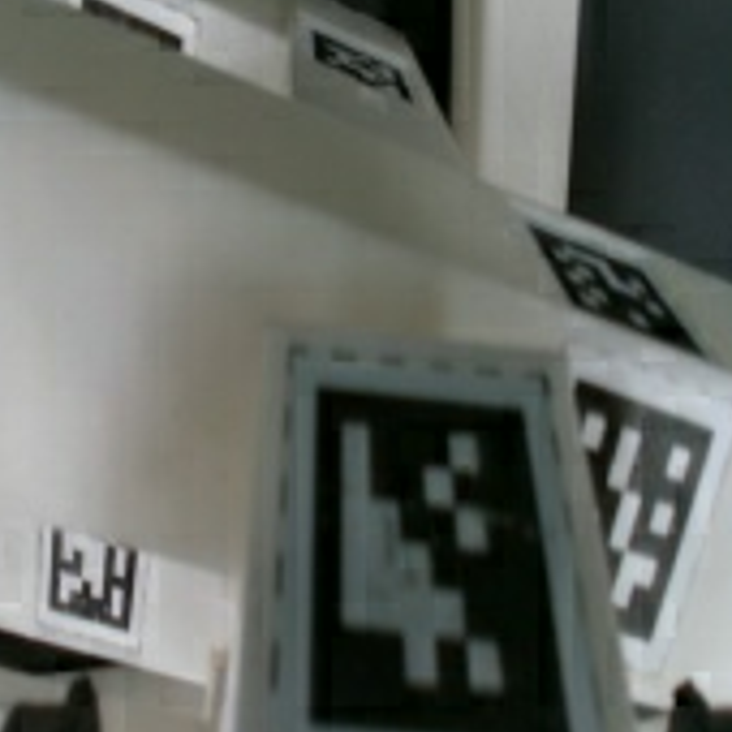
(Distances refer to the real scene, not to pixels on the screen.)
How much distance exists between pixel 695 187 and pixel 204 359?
6.21 inches

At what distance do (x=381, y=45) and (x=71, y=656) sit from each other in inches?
5.40

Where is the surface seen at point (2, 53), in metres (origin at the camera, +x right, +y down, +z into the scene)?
(-0.040, -0.019, 0.074)

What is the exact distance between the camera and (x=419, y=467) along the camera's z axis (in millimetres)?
61

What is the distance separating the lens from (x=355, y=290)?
0.261 feet

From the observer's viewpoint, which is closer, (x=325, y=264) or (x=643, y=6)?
(x=325, y=264)

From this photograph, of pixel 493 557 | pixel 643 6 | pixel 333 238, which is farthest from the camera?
pixel 643 6

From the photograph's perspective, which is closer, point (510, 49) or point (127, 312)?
point (127, 312)

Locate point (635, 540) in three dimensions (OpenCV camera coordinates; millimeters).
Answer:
(35, 13, 90)

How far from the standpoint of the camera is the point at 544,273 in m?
0.089

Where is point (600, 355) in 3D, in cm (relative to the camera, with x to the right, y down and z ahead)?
(2.8, -0.1, 8.4)

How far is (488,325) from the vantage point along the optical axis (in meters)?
0.082

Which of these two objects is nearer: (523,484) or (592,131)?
(523,484)

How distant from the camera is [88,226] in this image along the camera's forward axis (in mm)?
75

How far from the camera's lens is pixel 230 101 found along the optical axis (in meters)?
0.087

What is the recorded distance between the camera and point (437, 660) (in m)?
0.053

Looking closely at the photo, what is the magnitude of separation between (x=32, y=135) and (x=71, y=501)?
25mm

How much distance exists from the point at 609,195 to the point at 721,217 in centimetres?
3.3

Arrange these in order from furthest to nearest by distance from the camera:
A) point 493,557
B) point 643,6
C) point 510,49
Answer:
point 643,6
point 510,49
point 493,557

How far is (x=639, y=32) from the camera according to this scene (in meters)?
0.179

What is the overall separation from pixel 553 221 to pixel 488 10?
48mm

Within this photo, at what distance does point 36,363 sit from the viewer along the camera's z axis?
77 millimetres

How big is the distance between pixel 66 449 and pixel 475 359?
4.9cm
